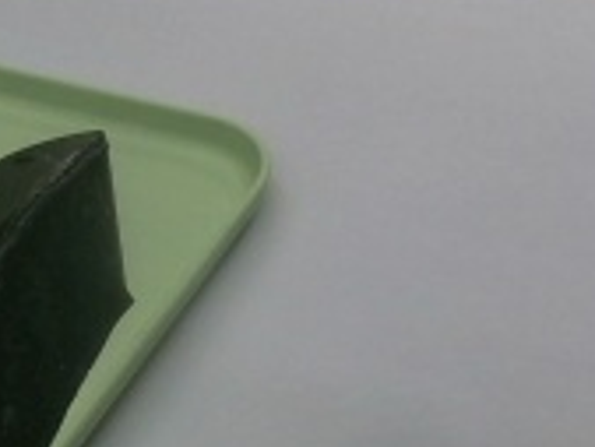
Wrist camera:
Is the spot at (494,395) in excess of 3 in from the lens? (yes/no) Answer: yes
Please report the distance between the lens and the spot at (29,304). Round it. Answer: 8 cm
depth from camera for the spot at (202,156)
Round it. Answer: 28 cm
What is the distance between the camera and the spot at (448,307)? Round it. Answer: 23 cm
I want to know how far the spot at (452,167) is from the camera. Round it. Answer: 28 cm
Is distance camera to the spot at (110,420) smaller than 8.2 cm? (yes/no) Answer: no
